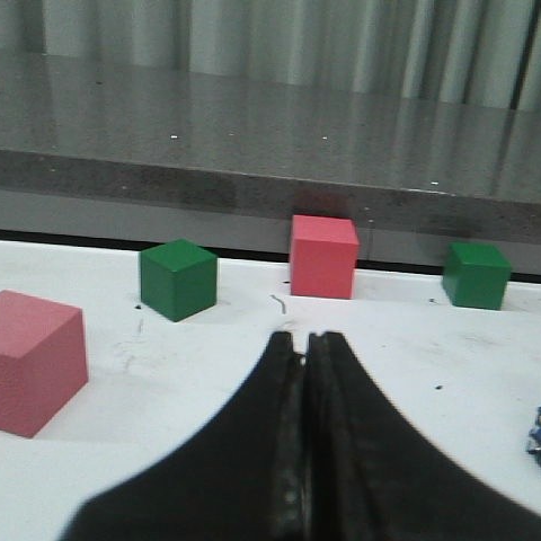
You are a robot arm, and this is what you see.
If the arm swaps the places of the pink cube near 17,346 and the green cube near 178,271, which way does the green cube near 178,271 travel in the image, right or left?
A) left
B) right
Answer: A
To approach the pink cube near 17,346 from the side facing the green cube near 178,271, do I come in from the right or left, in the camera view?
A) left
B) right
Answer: B
